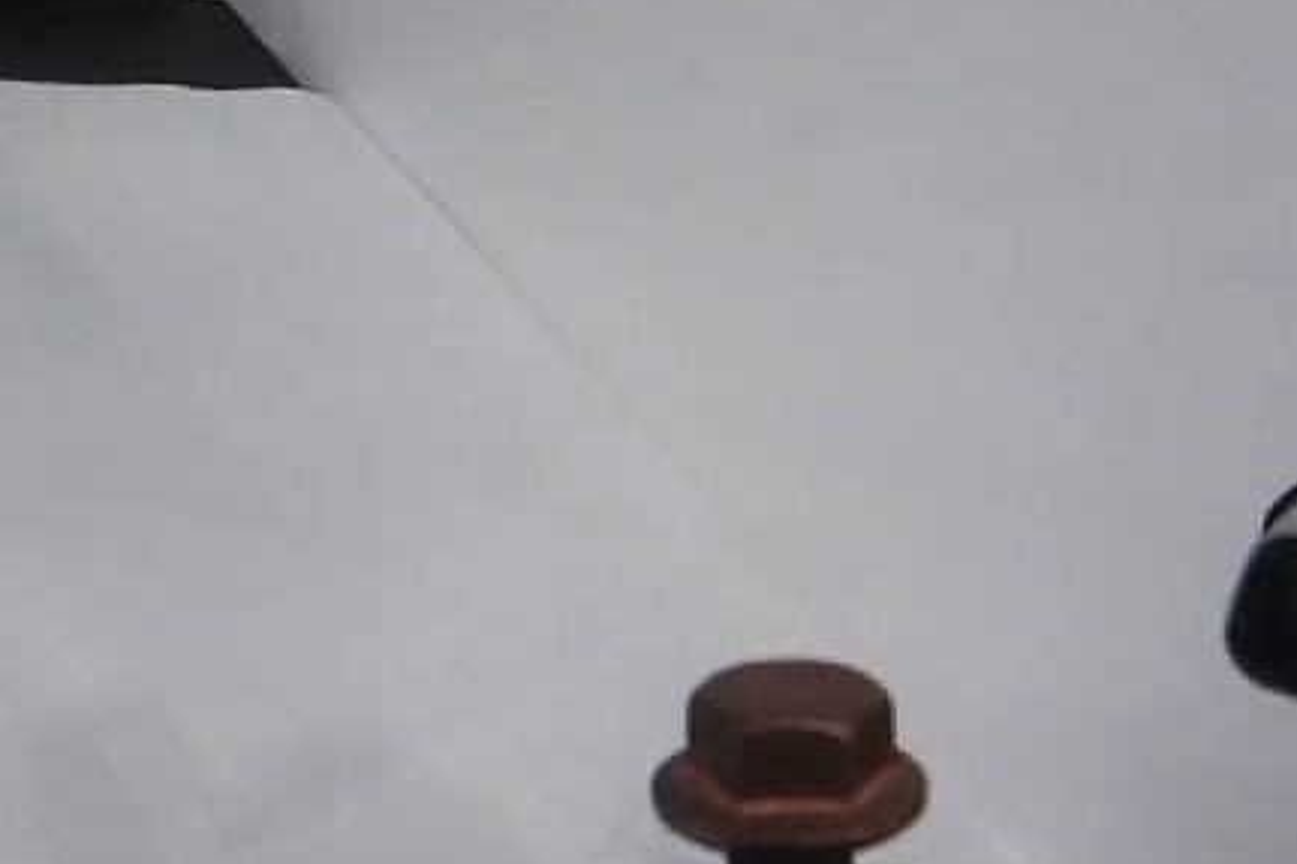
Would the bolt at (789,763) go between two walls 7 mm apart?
No.

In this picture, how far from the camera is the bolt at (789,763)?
About 105 mm.

